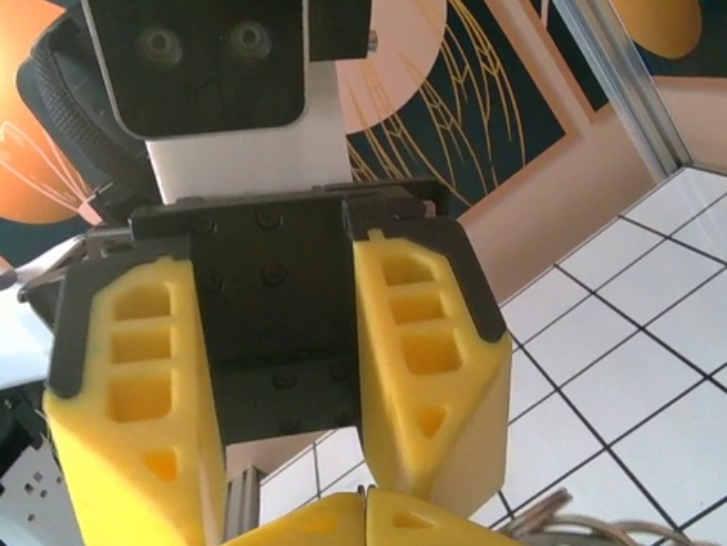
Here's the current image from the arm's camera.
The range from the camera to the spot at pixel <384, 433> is 11.2 cm.
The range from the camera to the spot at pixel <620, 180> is 82.1 cm.
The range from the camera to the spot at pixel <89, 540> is 10.4 cm.
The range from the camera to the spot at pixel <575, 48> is 76.4 cm.
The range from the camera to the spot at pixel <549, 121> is 78.9 cm.
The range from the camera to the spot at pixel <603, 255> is 72.9 cm.
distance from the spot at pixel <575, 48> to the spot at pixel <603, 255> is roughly 26.0 cm
